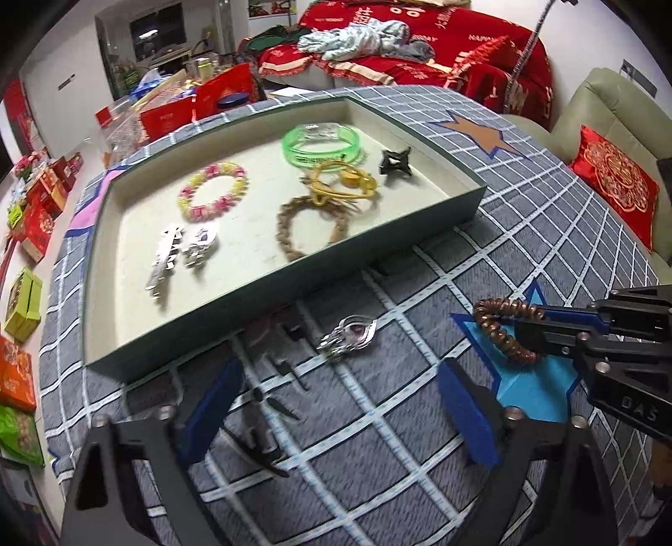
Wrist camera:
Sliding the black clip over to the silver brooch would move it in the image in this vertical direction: down.
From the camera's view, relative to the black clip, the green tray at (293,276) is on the left.
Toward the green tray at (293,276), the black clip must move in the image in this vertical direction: down.
